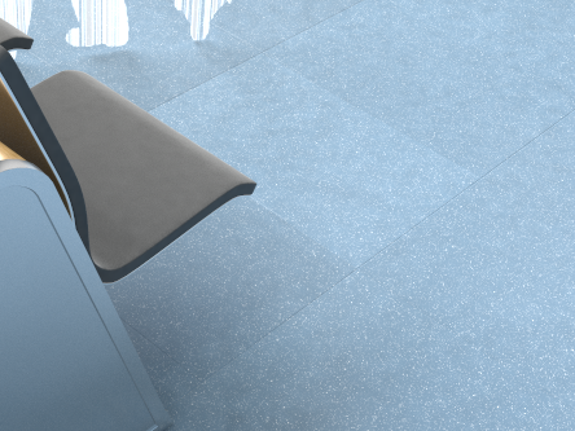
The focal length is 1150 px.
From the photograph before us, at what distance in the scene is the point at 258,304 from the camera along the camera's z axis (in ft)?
7.99

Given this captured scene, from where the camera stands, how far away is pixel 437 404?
89.7 inches

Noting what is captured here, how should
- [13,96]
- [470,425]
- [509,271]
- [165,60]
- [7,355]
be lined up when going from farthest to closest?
[165,60], [509,271], [470,425], [7,355], [13,96]

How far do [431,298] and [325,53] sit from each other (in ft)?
3.21

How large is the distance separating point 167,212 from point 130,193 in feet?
0.28

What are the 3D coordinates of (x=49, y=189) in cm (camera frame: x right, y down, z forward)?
(-32, -4, 154)

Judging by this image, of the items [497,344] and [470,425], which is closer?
[470,425]

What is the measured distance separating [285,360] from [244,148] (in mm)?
708

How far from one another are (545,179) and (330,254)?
642 mm

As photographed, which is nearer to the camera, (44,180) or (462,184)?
(44,180)

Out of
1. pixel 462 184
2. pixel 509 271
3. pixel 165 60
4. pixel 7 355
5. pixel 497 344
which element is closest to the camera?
pixel 7 355

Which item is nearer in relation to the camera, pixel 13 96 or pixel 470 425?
pixel 13 96

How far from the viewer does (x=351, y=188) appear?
109 inches

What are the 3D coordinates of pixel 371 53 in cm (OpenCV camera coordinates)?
(23, -46, 325)

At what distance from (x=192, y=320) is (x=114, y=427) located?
41 cm

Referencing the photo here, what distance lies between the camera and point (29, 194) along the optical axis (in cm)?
152

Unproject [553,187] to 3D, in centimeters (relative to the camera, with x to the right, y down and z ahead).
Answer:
(65, -7, 286)

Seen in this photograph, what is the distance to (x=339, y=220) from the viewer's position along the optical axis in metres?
2.68

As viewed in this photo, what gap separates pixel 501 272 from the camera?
2.60 m

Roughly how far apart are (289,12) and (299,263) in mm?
1091

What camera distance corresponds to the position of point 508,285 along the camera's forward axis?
2.56m

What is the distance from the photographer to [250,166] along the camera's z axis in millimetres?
2799

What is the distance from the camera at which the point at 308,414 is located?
222 centimetres
